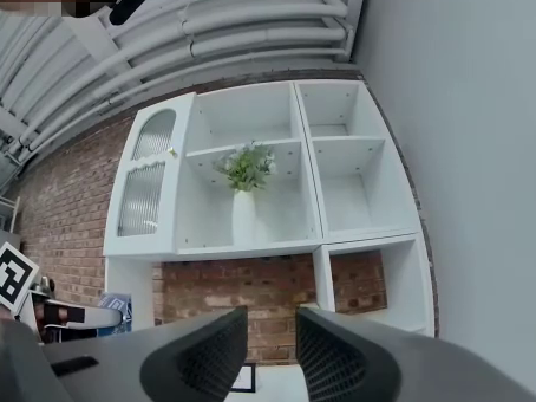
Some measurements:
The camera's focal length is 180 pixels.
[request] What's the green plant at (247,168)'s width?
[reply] About 6.1 inches across.
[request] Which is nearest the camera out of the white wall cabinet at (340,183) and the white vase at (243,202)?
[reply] The white vase is in front.
